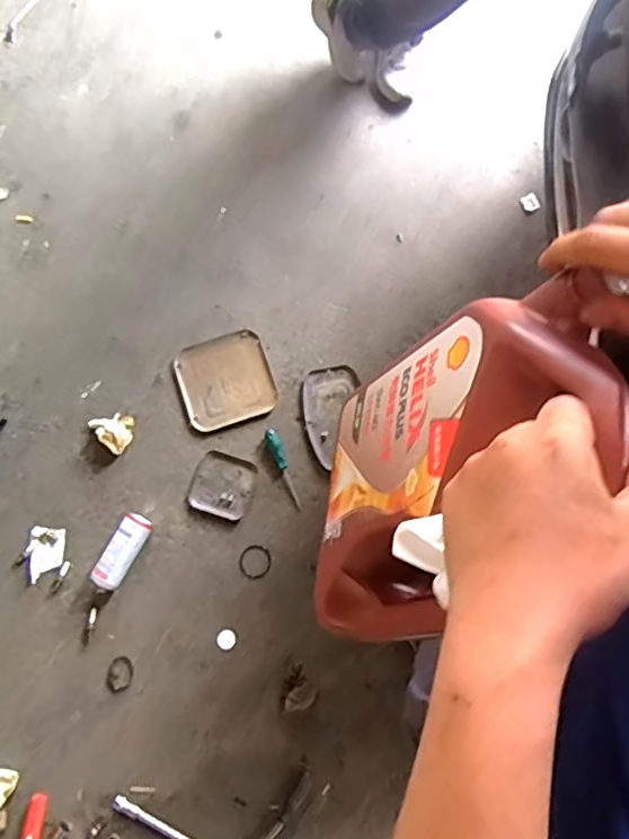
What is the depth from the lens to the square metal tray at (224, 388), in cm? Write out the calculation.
Edge pixels: (179, 395), (269, 365)
Physical size parallel to the image plane ≈ 22.4 cm
Size in the image = √((269 − 179)² + (395 − 365)²) = 95 px
Focal length ≈ 630 px
Depth = focal length × physical size / size in the image = 630 × 22.4 / 95 = 148.5 cm
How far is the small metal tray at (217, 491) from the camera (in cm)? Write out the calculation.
Edge pixels: (232, 456), (212, 516)
Physical size parallel to the image plane ≈ 14.5 cm
Size in the image = √((232 − 212)² + (516 − 456)²) = 63 px
Depth = focal length × physical size / size in the image = 630 × 14.5 / 63 = 145.0 cm
